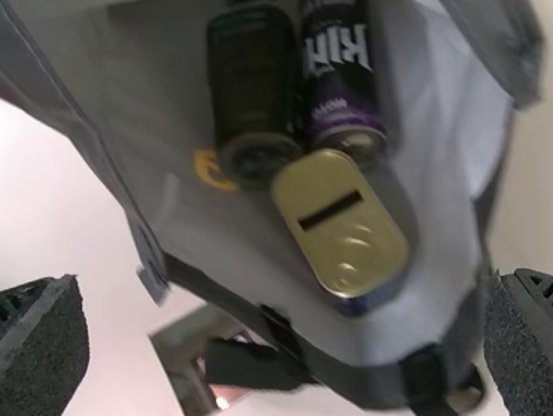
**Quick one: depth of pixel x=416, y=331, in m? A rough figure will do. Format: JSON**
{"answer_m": 0.36}

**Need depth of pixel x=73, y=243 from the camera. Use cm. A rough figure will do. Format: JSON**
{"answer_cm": 45}

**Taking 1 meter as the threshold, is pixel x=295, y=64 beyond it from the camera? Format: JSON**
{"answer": false}

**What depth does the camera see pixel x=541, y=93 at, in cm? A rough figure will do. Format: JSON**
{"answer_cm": 43}

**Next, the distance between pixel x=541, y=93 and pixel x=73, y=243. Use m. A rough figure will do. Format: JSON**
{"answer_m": 0.37}

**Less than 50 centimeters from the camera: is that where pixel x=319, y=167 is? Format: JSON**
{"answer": true}

